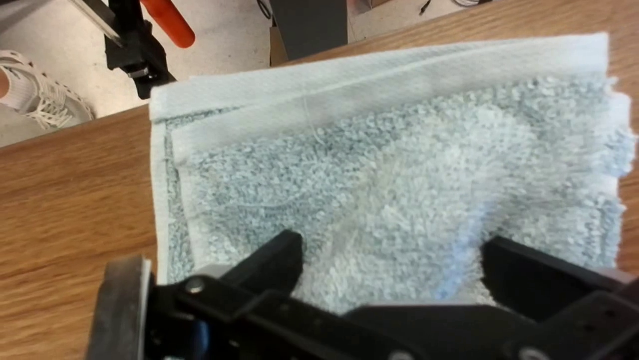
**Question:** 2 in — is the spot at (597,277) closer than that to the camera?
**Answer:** no

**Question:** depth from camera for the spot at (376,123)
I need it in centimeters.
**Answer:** 14.7 cm

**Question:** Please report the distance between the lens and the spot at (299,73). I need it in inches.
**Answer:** 5.9 in

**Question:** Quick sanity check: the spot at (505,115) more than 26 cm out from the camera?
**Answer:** no

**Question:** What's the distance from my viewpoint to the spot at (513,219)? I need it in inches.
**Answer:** 5.6 in

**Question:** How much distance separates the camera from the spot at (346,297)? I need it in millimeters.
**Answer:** 139 mm

